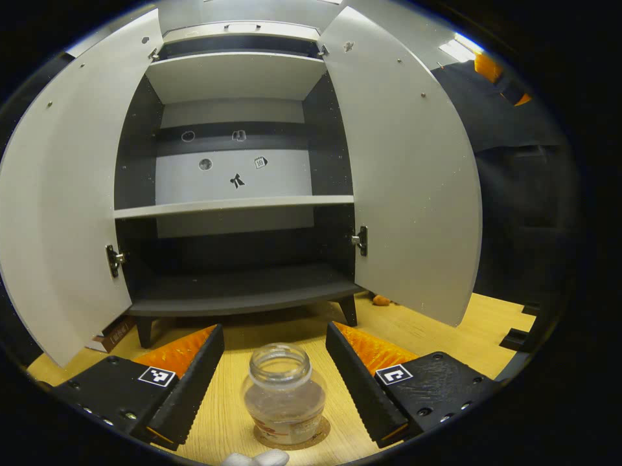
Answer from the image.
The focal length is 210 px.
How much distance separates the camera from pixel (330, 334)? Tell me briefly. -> Roughly 0.138 m.
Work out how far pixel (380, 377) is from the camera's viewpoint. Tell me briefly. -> Maybe 0.069 m.
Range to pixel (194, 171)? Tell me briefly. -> About 0.490 m from the camera.
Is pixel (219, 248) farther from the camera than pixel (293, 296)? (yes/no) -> Yes
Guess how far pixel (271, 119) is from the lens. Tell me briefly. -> Somewhere near 0.560 m.
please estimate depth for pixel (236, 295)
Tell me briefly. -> The depth is 0.354 m.
